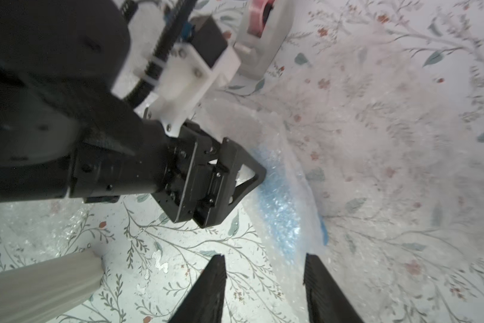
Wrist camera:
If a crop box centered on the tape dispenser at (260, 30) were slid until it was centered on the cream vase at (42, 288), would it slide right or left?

left

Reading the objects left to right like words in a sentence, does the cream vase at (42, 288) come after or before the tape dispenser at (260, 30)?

before

